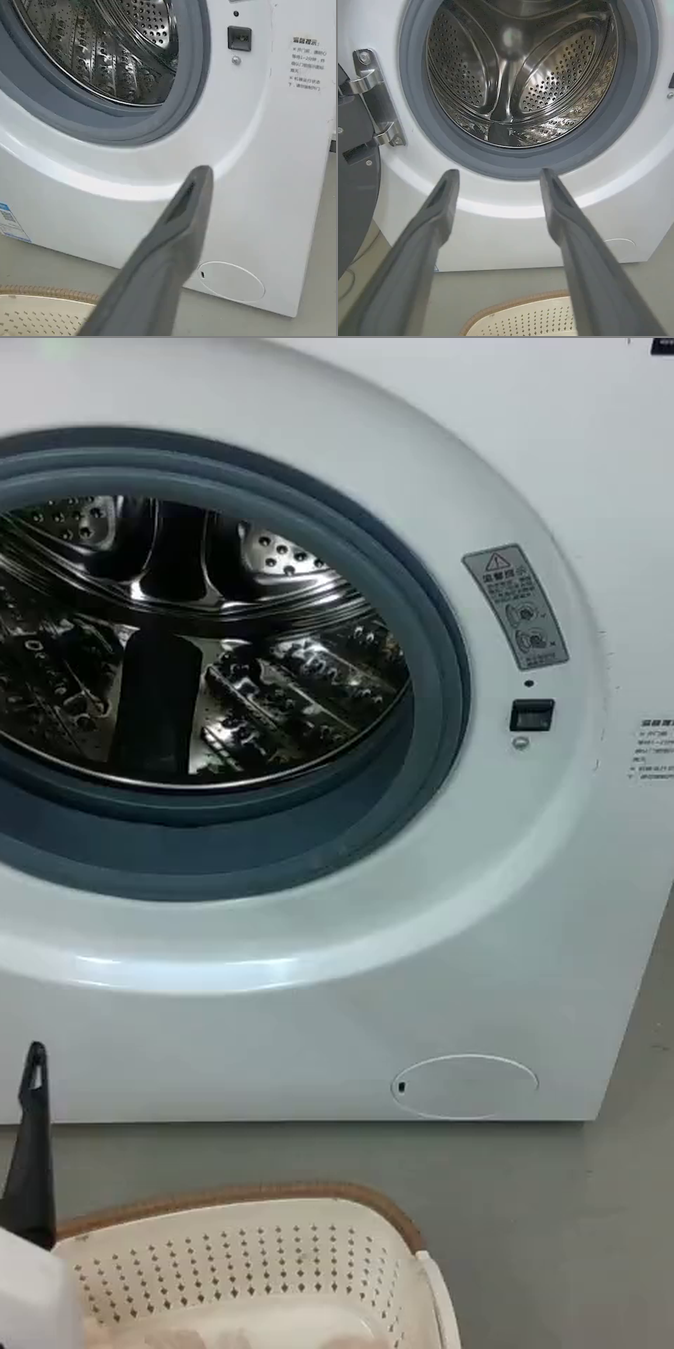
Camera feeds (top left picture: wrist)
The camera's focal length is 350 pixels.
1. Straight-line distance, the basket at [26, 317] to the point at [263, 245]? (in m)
0.364 metres
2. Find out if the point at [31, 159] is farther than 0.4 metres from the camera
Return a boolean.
true
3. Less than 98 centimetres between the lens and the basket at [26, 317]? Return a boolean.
true
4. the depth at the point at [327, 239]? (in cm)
69.8 centimetres
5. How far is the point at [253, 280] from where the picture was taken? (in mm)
536 millimetres
